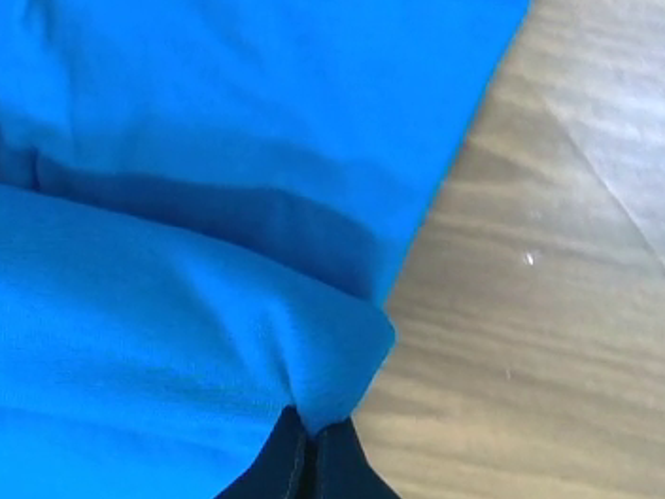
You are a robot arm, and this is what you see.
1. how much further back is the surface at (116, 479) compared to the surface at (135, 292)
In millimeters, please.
41 mm.
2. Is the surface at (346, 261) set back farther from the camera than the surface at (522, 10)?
Yes.
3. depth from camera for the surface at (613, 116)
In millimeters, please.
143 mm.
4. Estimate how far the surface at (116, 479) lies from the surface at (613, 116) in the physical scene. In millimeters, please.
139 mm.
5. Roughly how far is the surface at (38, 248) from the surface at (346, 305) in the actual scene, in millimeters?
57 mm.
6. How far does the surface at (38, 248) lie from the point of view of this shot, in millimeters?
137 mm.
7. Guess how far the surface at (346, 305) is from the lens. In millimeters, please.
138 mm.
